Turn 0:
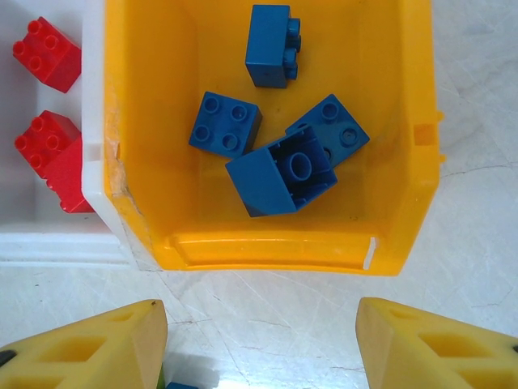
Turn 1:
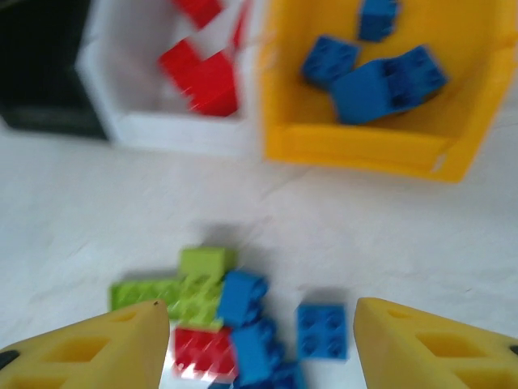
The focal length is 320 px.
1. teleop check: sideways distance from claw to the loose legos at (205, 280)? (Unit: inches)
Close to 1.4 inches left.
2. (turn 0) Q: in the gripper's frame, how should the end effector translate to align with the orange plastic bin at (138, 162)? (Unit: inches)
Just 1.9 inches left and 1.1 inches up.
